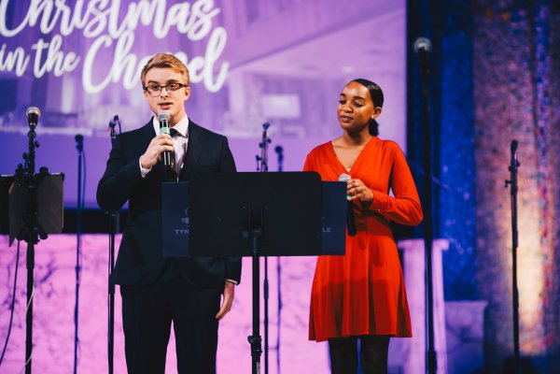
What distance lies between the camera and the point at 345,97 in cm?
574

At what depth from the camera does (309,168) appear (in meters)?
5.77

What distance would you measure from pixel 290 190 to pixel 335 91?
185 inches

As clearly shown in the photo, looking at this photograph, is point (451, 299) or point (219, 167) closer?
point (219, 167)

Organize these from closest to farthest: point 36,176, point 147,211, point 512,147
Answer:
1. point 147,211
2. point 36,176
3. point 512,147

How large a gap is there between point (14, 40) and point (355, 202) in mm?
4240

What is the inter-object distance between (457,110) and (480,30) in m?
0.63

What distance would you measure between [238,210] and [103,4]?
4834 mm

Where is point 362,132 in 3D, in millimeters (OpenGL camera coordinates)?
(356, 236, -5776)

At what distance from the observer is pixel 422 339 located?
30.5ft

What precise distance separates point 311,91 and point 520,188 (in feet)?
5.76

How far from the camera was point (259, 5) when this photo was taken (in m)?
9.26

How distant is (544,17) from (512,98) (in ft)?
2.15

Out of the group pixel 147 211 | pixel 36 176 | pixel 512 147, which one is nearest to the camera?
pixel 147 211

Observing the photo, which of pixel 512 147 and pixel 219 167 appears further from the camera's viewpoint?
pixel 512 147

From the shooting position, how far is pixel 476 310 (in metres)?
9.44

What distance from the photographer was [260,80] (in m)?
9.19

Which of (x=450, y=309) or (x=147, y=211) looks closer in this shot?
(x=147, y=211)

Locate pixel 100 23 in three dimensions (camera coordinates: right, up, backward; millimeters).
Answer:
(-1219, 1105, -9081)

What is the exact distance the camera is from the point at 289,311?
29.9 feet

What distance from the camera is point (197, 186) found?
4.57 m

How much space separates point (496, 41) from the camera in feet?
32.2

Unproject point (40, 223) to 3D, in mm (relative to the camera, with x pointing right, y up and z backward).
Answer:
(-1304, -201, -7289)
